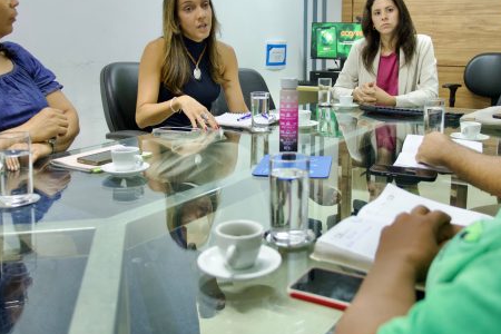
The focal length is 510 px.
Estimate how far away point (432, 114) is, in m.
1.843
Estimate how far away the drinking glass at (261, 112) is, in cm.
205.7
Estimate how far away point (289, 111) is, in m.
1.588
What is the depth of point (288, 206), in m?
0.973
